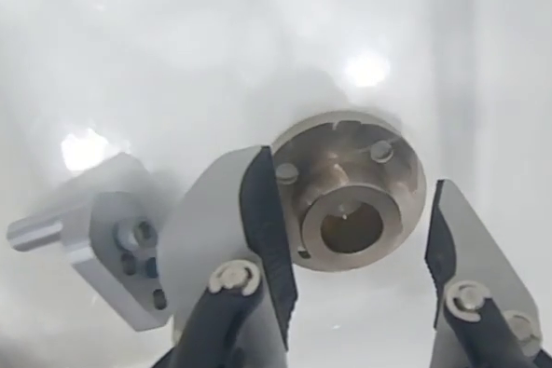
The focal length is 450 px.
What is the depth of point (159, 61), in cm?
12.5
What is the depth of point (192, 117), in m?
0.134
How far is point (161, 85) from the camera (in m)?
0.128
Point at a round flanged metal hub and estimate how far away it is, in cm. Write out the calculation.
Location: (351, 178)
Edges: (337, 112), (368, 263)
Apparent size = √((368 − 337)² + (263 − 112)²) = 154 px
Real size ≈ 4.8 cm
Depth = focal length × real size ÷ apparent size = 450 × 4.8 ÷ 154 = 14.0 cm
